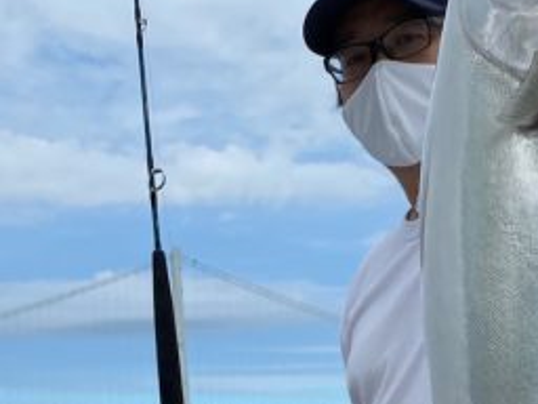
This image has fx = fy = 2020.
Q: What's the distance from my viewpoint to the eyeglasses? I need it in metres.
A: I'd say 2.79 m.
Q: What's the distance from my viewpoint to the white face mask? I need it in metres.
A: I'd say 2.64 m.
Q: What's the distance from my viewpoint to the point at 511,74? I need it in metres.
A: I'd say 1.88 m.
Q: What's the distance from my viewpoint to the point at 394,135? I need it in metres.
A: I'd say 2.65 m.
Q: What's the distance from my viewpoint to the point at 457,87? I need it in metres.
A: I'd say 1.89 m.
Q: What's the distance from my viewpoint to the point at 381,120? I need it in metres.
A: I'd say 2.66 m.
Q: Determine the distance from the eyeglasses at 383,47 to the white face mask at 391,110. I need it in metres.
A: About 0.19 m.
